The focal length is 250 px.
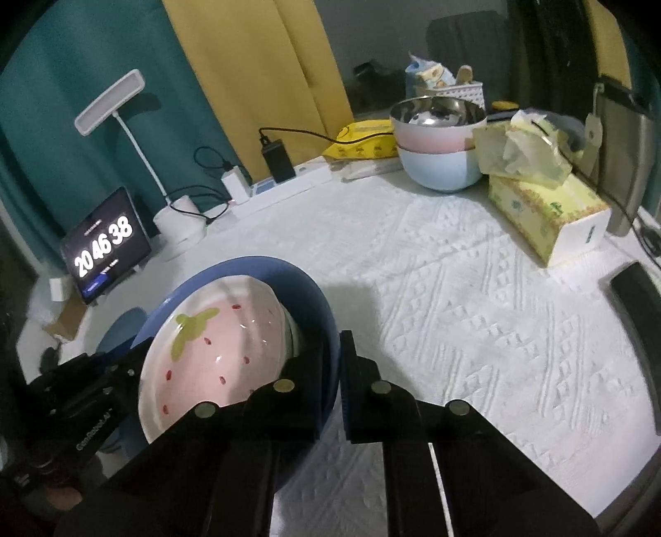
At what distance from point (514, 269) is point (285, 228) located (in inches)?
11.29

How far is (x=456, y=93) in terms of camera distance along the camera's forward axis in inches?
11.17

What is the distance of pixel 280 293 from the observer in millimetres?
158

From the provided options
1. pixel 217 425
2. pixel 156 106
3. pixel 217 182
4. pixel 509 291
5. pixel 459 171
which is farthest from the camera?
pixel 217 182

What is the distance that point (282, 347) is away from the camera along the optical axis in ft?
0.39

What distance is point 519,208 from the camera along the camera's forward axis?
18.5 cm

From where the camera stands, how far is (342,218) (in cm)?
32.1

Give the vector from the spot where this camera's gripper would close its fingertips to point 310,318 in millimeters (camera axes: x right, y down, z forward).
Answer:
(-10, -10, 4)

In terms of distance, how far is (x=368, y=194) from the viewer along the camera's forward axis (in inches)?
13.50

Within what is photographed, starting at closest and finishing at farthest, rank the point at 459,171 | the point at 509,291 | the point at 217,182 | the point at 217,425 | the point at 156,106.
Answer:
the point at 217,425
the point at 509,291
the point at 459,171
the point at 156,106
the point at 217,182

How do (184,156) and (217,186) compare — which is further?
(217,186)

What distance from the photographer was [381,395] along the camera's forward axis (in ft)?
0.24

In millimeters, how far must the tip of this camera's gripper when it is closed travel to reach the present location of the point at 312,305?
20

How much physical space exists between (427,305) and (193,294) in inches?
6.99

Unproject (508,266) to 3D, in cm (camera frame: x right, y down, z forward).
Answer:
(16.0, -0.2, 18.5)

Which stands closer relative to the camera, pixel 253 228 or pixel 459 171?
pixel 459 171

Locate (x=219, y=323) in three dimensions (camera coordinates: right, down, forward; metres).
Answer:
(-0.074, 0.037, 0.161)

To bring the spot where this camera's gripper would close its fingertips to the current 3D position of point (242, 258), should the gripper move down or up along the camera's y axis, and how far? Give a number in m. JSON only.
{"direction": "up", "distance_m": 0.044}

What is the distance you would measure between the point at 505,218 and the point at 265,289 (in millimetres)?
250

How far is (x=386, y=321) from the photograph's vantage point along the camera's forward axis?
0.647 ft

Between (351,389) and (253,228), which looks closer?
(351,389)

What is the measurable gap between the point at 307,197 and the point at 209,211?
0.24 m

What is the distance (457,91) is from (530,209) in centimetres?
24.9

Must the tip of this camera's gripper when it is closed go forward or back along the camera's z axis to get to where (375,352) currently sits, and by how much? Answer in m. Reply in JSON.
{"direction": "forward", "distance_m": 0.052}

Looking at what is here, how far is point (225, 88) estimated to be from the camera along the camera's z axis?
31.6cm

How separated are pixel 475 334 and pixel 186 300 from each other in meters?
0.21

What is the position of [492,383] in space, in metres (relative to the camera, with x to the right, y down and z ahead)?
(0.110, 0.076, 0.131)
